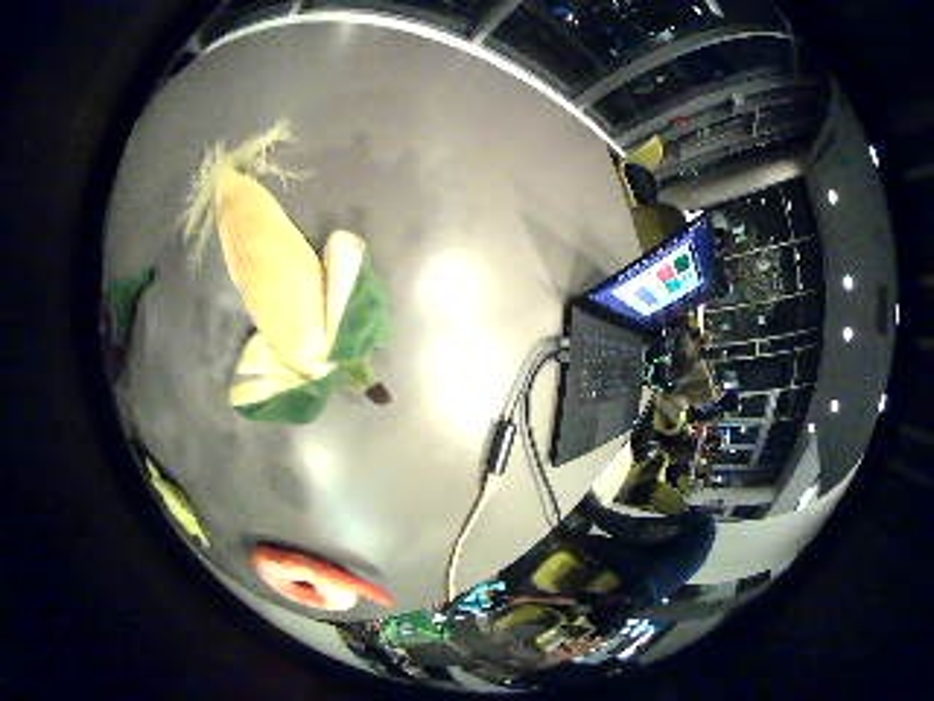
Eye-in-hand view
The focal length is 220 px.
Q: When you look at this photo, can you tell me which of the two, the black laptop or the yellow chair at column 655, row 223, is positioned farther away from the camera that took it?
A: The yellow chair
